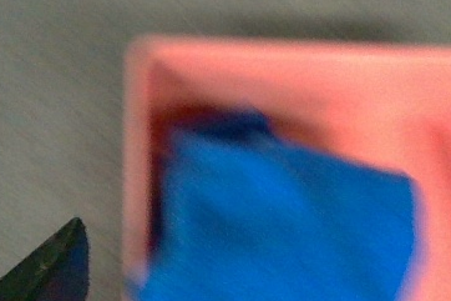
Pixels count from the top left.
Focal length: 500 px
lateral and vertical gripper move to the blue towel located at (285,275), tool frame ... 2.3cm right, 12.1cm down
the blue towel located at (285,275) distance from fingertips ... 15.7cm
